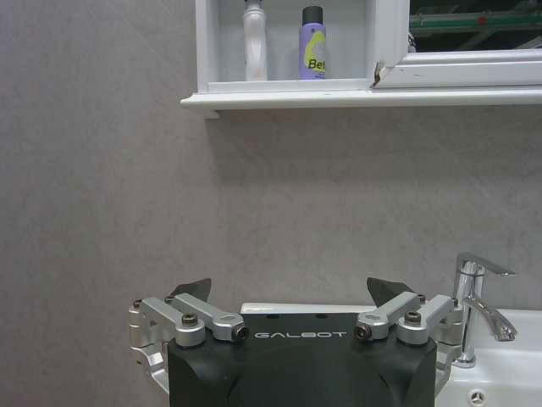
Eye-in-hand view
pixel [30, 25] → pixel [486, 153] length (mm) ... 896
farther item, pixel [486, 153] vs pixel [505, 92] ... pixel [486, 153]
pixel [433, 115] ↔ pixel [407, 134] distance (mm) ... 54
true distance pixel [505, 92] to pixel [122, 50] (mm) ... 656
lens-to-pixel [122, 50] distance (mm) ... 631
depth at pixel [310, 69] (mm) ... 524
